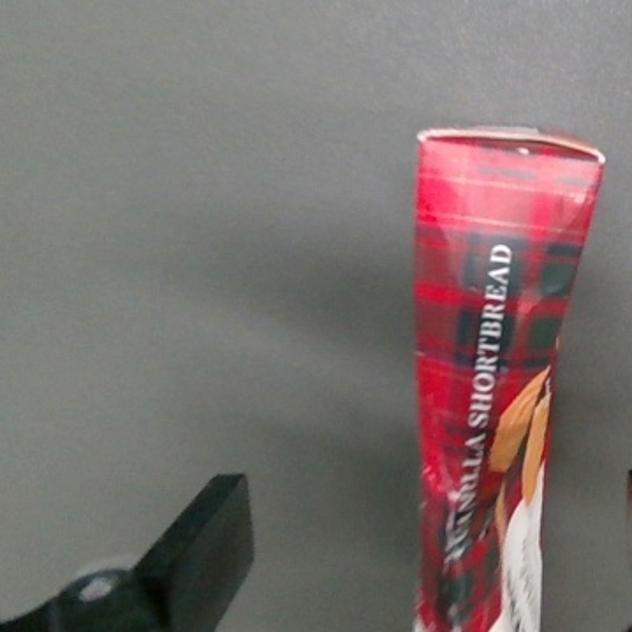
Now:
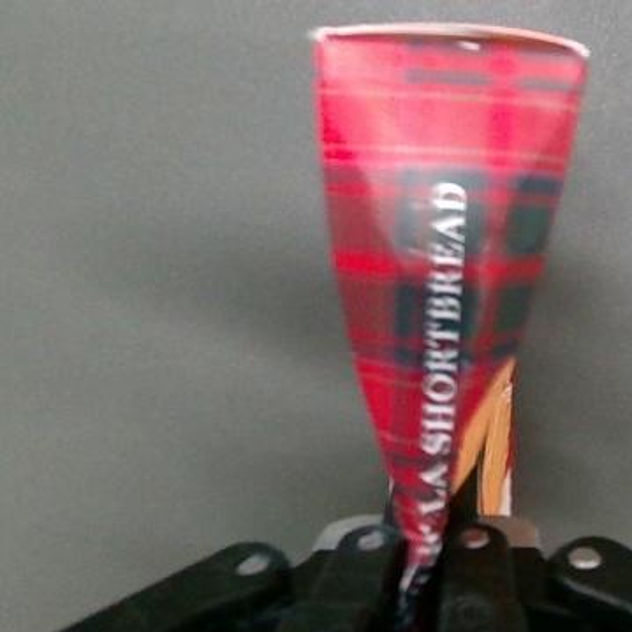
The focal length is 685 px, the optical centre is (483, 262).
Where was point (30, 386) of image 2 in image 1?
[147, 389]
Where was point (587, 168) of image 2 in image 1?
[610, 211]
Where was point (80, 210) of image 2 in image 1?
[190, 245]
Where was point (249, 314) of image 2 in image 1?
[329, 330]
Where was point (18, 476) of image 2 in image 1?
[136, 463]
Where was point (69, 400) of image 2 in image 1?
[179, 401]
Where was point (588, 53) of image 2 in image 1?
[612, 117]
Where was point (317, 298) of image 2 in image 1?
[386, 317]
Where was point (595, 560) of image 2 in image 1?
on the gripper
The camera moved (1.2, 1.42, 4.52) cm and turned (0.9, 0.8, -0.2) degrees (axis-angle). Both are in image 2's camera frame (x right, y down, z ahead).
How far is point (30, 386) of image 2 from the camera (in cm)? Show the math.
In image 1: (147, 389)
Lens distortion: small
With the camera's turn undone = (147, 389) rotated by (-0.9, -0.8, 0.2) degrees = (134, 400)
Parallax in x = 134 - 30 = 104 px
Pixels from centre = 134 - 483 = -349 px
Depth = (focal length · move right - pixels from centre · move ahead) / parallax = (685 · 1.2 - (-349) · 4.52) / 104 = (822 - (-1577.48)) / 104 = 2399.48 / 104 = 23.1 cm
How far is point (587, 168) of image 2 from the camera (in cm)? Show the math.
In image 1: (610, 211)
Lens distortion: small
With the camera's turn undone = (610, 211) rotated by (-0.9, -0.8, 0.2) degrees = (600, 222)
Parallax in y = 222 - 168 = 54 px
Pixels from centre = 222 - 262 = -40 px
Depth = (focal length · move down - pixels from centre · move ahead) / parallax = (685 · 1.42 - (-40) · 4.52) / 54 = (972.7 - (-180.8)) / 54 = 1153.5 / 54 = 21.4 cm
